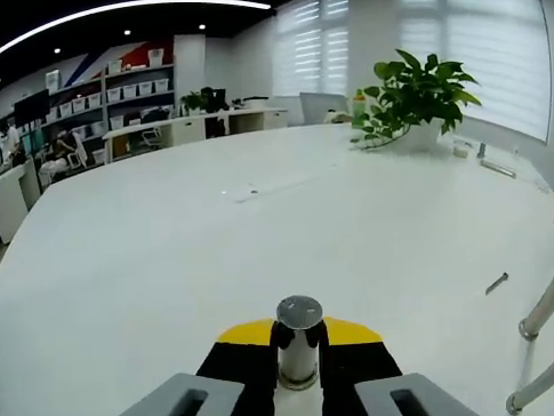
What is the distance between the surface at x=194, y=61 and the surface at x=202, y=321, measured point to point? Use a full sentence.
The estimated distance from the surface at x=202, y=321 to the surface at x=194, y=61 is 530.8 cm.

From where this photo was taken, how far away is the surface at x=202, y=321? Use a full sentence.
In this image, the depth of the surface at x=202, y=321 is roughly 16.0 cm.

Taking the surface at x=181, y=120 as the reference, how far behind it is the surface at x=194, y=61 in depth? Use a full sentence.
Depth-wise, the surface at x=194, y=61 exceeds the surface at x=181, y=120 by 174.3 cm.

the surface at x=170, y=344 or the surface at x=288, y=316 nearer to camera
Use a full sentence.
Of the surface at x=288, y=316 and the surface at x=170, y=344, the one nearer the lens is the surface at x=288, y=316.

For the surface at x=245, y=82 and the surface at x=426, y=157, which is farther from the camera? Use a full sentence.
Of the two, the surface at x=245, y=82 and the surface at x=426, y=157, the farther is the surface at x=245, y=82.

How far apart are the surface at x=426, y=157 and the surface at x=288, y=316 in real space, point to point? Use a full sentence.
Taking depth into account, the surface at x=426, y=157 and the surface at x=288, y=316 are 74.4 cm apart.

